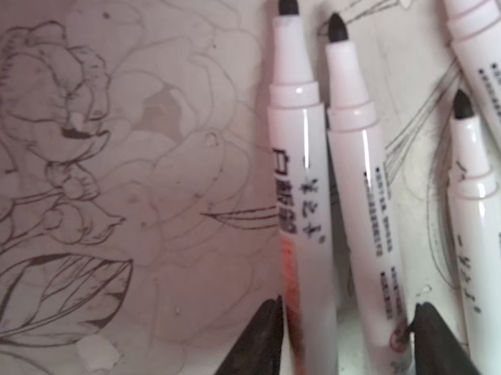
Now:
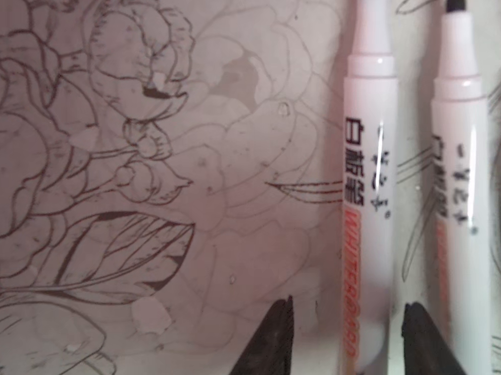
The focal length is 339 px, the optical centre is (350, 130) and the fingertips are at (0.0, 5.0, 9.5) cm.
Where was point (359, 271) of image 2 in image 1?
[299, 296]
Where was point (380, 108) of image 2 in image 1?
[303, 138]
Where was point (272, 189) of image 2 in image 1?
[208, 219]
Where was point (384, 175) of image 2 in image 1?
[314, 203]
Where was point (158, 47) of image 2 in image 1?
[72, 87]
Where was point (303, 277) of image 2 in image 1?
[250, 300]
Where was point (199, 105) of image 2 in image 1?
[123, 142]
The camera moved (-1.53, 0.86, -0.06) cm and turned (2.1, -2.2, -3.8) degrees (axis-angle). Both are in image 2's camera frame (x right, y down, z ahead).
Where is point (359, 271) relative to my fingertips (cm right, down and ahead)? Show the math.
Same point in image 1: (299, 296)
Lens distortion: small
With the camera's turn undone = (299, 296) rotated by (-2.1, 2.2, 3.8) degrees = (300, 307)
Disparity in x = 300 − 359 = -59 px
Pixels from centre = 300 − 350 = -50 px
Depth = (focal length × move right − pixels from centre × move ahead) ÷ disparity = (339 × (-1.53) − (-50) × (-0.06)) ÷ (-59) = (-518.67 − 3) ÷ (-59) = -521.67 ÷ (-59) = 8.8 cm
Right of the camera ≈ 0.2 cm
Down from the camera ≈ 3.5 cm
Offset = (right, down, depth) − fingertips = (0.2, 3.5, 8.8) − (0.0, 5.0, 9.5) = (0.2, -1.5, -0.7) cm
Is that point where the fingertips would close? maybe
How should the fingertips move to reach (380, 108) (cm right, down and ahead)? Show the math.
Same point in image 1: (303, 138)
Lens distortion: small
With the camera's turn undone = (303, 138) rotated by (-2.1, 2.2, 3.8) degrees = (315, 148)
Disparity in x = 315 − 380 = -65 px
Pixels from centre = 315 − 350 = -35 px
Depth = (focal length × move right − pixels from centre × move ahead) ÷ disparity = (339 × (-1.53) − (-35) × (-0.06)) ÷ (-65) = (-518.67 − 2.1) ÷ (-65) = -520.77 ÷ (-65) = 8.0 cm
Right of the camera = (x − centre x) × depth ÷ focal length = (380 − 350) × 8.0 ÷ 339 = 0.7 cm
Down from the camera = (y − centre y) × depth ÷ focal length = (108 − 130) × 8.0 ÷ 339 = -0.5 cm
Offset = (right, down, depth) − fingertips = (0.7, -0.5, 8.0) − (0.0, 5.0, 9.5) = (0.7, -5.5, -1.5) cm
Is that point where the fingertips would close? no
